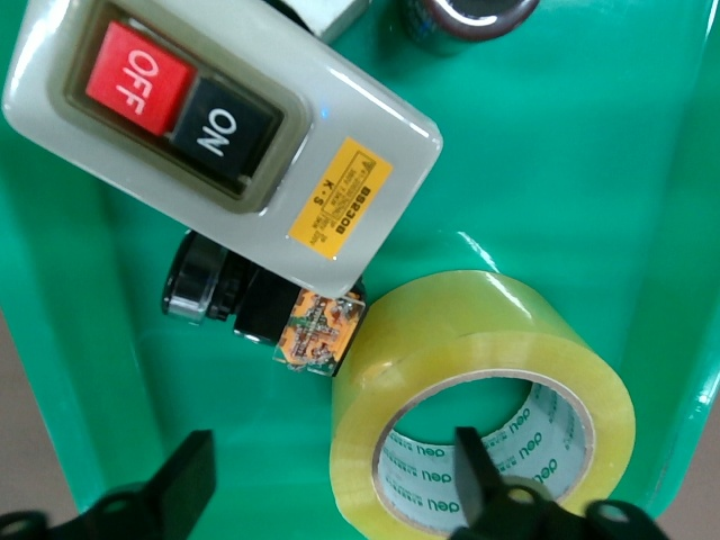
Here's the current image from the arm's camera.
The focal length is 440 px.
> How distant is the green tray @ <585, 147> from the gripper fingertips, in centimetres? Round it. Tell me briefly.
Roughly 14 cm.
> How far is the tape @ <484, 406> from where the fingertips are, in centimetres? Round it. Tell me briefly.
Looks like 8 cm.
